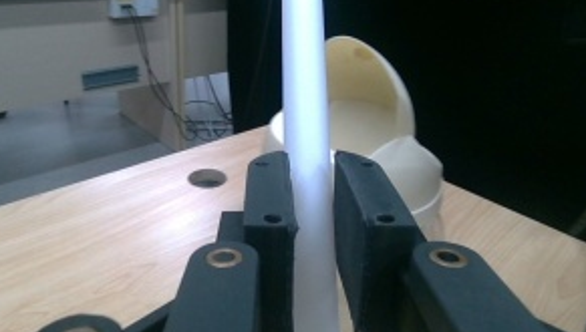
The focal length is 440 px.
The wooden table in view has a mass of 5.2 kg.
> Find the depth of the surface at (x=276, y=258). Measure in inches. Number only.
3.1
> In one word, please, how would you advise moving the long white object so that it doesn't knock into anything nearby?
Slowly
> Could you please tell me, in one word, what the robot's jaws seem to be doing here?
Grasping
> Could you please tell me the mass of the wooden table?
The wooden table has a mass of 5.2 kg.
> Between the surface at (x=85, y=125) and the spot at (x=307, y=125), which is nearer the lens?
spot at (x=307, y=125)
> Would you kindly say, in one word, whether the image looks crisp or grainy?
Grainy
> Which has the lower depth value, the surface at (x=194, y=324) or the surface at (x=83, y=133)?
surface at (x=194, y=324)
